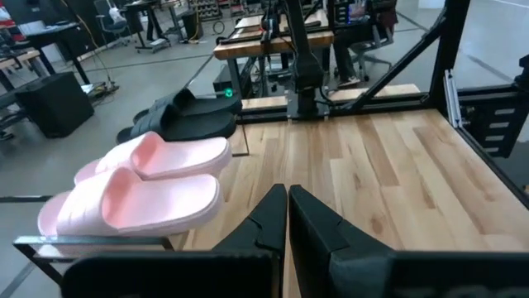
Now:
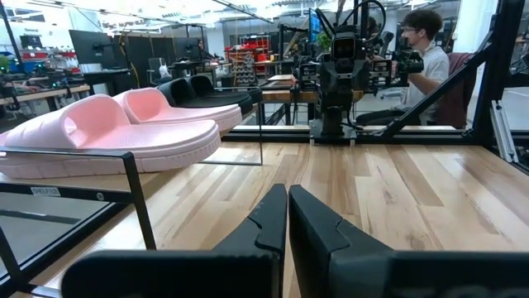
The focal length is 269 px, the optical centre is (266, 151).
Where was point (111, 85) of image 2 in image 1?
[62, 45]
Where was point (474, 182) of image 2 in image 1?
[425, 155]
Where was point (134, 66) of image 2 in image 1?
[82, 19]
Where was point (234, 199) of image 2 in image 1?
[232, 199]
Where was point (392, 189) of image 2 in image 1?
[360, 172]
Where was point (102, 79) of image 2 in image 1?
[49, 39]
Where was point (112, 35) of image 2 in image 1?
out of view
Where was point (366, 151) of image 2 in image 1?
[338, 126]
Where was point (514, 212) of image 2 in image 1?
[449, 185]
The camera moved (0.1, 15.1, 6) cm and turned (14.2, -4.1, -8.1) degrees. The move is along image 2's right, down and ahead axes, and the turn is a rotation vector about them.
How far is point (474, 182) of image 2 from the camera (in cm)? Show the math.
Same point in image 1: (425, 155)
Lens distortion: small
Without the rotation = (425, 155) rotated by (-14.2, 4.1, 8.1) degrees = (453, 252)
Disparity in y = 252 - 182 = 70 px
Pixels from centre = 252 - 151 = 101 px
Depth = (focal length * move down - pixels from centre * move ahead) / disparity = (269 * 15.1 - 101 * 6) / 70 = (4061.9 - 606) / 70 = 3455.9 / 70 = 49.4 cm
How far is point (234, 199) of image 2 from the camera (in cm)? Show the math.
Same point in image 1: (232, 199)
Lens distortion: small
Without the rotation = (232, 199) rotated by (-14.2, 4.1, 8.1) degrees = (238, 267)
Disparity in y = 267 - 199 = 68 px
Pixels from centre = 267 - 151 = 116 px
Depth = (focal length * move down - pixels from centre * move ahead) / disparity = (269 * 15.1 - 116 * 6) / 68 = (4061.9 - 696) / 68 = 3365.9 / 68 = 49.5 cm
